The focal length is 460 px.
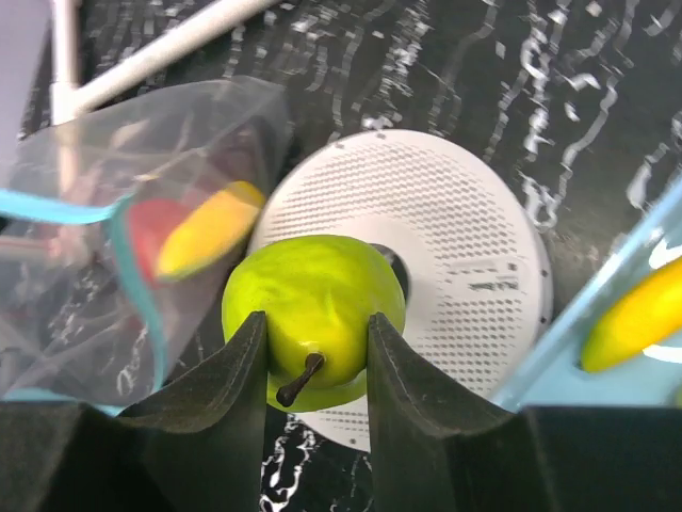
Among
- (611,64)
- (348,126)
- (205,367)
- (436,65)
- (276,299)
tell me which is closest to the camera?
(205,367)

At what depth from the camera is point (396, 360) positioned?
0.101 m

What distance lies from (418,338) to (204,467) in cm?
24.6

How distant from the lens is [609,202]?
0.254 metres

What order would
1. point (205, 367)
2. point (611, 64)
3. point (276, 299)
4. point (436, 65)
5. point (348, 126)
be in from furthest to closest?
point (348, 126) → point (436, 65) → point (611, 64) → point (276, 299) → point (205, 367)

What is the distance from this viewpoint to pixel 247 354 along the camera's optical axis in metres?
0.103

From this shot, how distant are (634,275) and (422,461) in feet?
0.775

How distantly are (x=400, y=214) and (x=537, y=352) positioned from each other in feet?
0.382

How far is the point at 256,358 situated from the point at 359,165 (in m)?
0.228

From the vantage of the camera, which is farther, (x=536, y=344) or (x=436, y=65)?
(x=436, y=65)

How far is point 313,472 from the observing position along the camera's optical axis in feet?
1.104

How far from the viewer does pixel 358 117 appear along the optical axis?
315mm

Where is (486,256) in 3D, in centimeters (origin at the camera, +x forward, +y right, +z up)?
(27.9, 8.7, 0.0)

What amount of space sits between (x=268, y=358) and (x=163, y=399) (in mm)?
54

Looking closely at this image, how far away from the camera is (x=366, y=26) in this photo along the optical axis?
31.3 centimetres

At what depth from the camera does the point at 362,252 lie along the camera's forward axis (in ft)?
0.526

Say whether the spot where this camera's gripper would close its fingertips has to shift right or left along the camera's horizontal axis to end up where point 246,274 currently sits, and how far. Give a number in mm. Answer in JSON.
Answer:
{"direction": "left", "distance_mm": 24}

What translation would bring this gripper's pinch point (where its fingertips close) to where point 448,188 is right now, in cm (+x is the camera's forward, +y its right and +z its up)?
(14.1, 7.3, 6.3)

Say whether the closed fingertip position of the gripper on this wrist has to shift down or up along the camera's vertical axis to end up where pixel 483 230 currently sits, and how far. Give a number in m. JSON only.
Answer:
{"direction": "up", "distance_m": 0.036}

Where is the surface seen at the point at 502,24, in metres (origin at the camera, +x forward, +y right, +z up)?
(0.274, 0.095, 0.136)

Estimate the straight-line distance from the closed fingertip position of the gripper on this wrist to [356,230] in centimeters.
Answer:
17.5

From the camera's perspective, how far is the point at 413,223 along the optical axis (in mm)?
301

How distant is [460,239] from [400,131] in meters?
0.080

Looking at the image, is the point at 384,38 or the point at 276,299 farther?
the point at 384,38

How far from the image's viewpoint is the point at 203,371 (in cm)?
9.1

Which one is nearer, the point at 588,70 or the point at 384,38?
the point at 588,70

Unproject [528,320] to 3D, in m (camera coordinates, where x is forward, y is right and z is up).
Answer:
(0.268, 0.107, -0.037)
